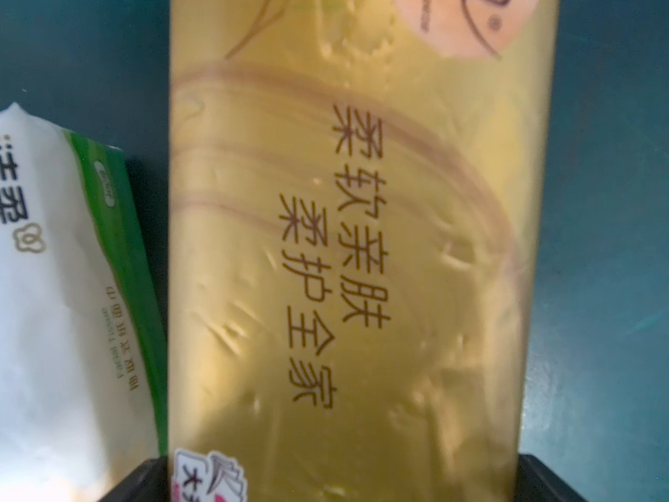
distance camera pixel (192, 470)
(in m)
The distance between the lens and pixel (192, 470) is 0.080 meters.
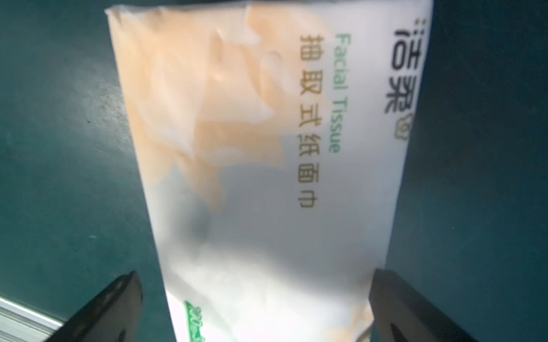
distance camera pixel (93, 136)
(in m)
The distance between the lens and pixel (93, 136) is 0.127 meters.
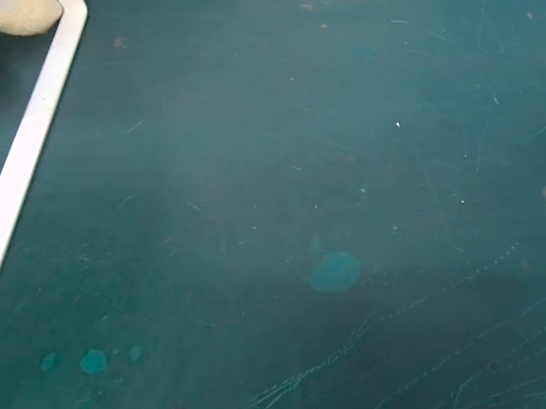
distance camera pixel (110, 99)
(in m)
The distance between the lens and pixel (110, 99) is 0.228 meters.
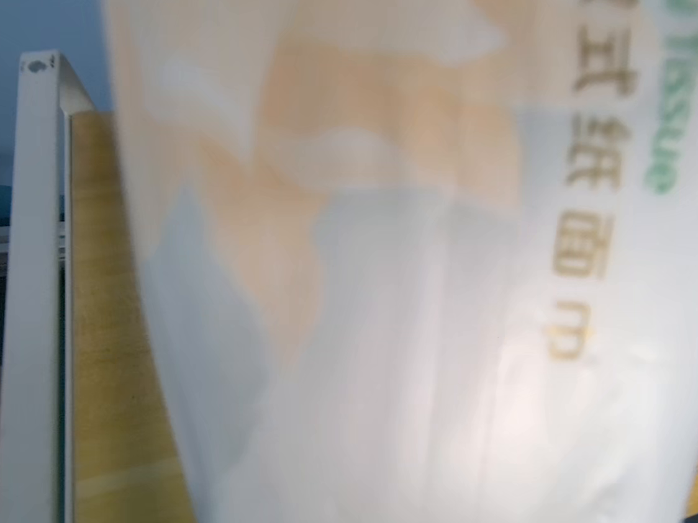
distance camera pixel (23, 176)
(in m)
The distance between the lens and pixel (23, 176) is 0.141 meters.
